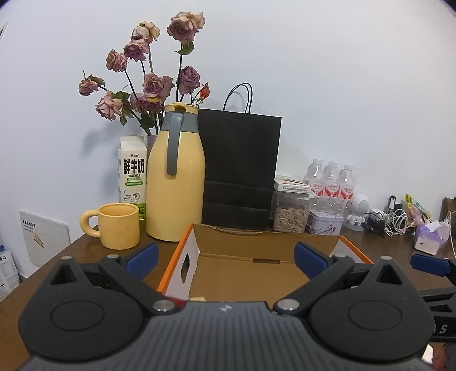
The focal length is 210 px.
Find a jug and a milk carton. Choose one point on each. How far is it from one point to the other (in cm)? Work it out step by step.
Jug: at (176, 164), depth ≈ 41.9 cm
Milk carton: at (132, 166), depth ≈ 52.8 cm
Offset in the image plane ≈ 15.2 cm
Depth offset = 52.8 - 41.9 = 10.9 cm
Total distance = sqrt(offset in the image plane^2 + depth offset^2) = sqrt(15.2^2 + 10.9^2) = 18.7 cm
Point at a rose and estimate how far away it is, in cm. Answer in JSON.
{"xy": [189, 78], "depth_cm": 46.9}
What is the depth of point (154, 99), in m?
0.461
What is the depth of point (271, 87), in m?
0.644
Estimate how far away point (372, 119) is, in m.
0.654
